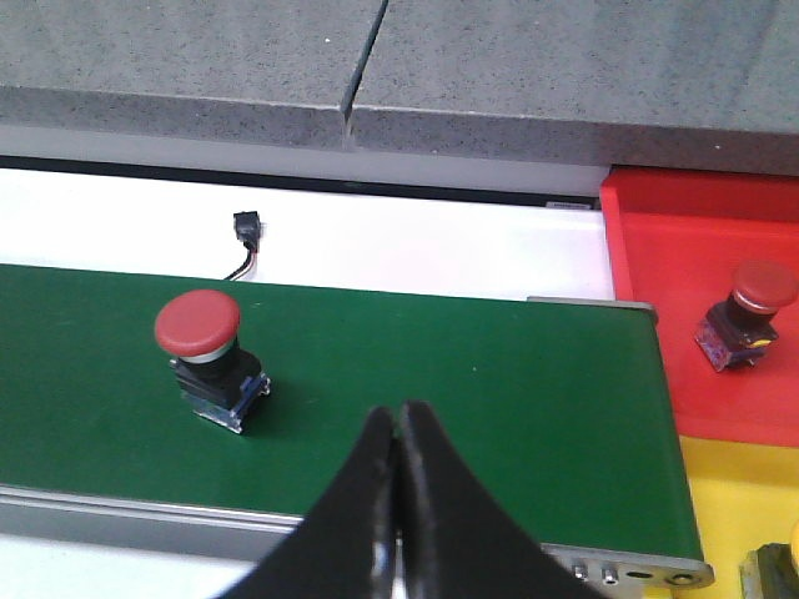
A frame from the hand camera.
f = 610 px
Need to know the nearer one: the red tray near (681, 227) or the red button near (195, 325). The red button.
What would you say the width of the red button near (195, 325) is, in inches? 1.4 inches.
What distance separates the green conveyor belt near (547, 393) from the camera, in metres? 0.339 metres.
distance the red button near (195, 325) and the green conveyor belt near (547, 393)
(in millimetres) 189 millimetres.
